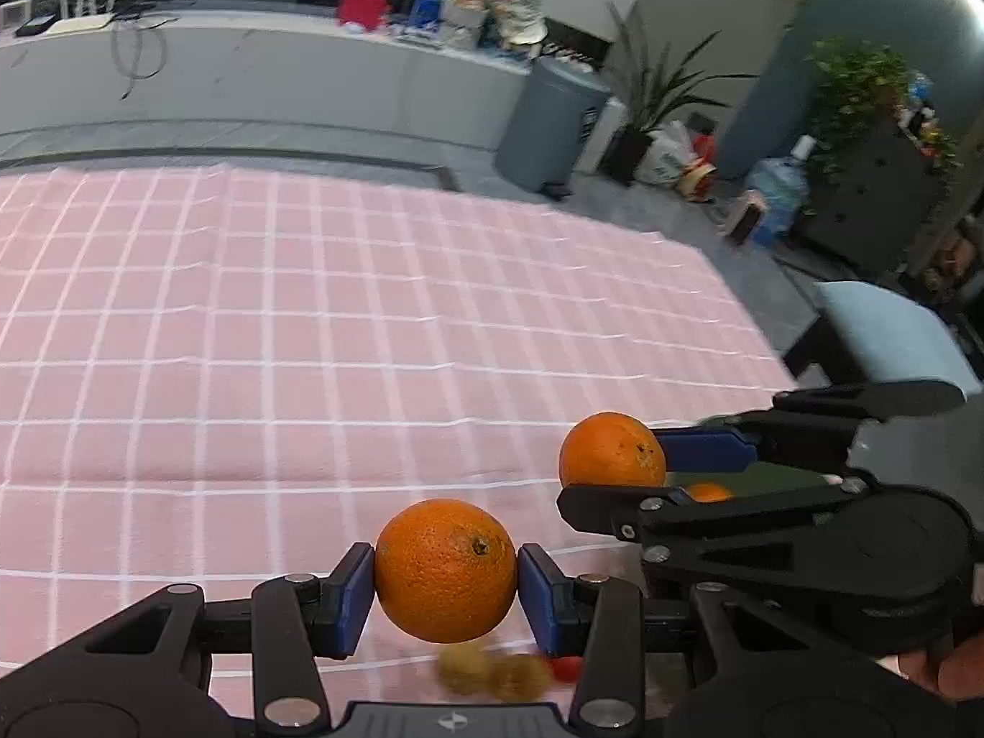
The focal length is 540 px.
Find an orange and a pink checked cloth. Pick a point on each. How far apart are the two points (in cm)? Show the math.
Orange: at (446, 571), depth ≈ 13.9 cm
Pink checked cloth: at (234, 352), depth ≈ 31.2 cm
Difference across the image ≈ 15.9 cm
Depth difference = 31.2 - 13.9 = 17.3 cm
Total distance = √(difference across the image² + depth difference²) = √(15.9² + 17.3²) = 23.5 cm
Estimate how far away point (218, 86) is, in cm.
118.1
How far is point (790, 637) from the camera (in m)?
0.071
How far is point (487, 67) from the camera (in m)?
1.342
